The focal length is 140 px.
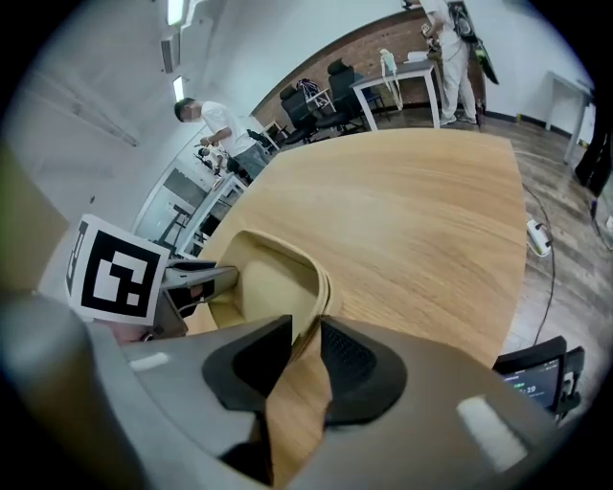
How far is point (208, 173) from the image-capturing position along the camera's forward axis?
3548 mm

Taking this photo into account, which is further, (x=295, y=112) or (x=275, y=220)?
(x=295, y=112)

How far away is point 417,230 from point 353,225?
79 mm

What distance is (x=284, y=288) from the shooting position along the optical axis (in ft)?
0.48

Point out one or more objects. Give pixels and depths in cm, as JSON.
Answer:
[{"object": "plate", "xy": [263, 283], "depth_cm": 15.6}]

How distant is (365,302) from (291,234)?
16.5 cm

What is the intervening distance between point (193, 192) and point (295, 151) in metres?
5.47

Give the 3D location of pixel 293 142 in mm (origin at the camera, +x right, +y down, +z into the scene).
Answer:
(-211, -1521, 1878)

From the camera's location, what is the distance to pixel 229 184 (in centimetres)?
145.7

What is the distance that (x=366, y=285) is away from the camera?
14.3 cm

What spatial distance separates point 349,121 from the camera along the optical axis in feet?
4.61

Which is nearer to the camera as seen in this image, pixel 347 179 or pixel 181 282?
pixel 181 282

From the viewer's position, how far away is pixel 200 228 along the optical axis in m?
2.19

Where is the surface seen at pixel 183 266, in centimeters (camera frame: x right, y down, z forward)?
(-16.9, 3.0, 15.9)

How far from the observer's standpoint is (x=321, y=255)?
0.20 metres

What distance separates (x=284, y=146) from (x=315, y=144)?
3833mm

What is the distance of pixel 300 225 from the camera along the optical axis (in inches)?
9.96

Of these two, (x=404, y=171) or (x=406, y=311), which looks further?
(x=404, y=171)
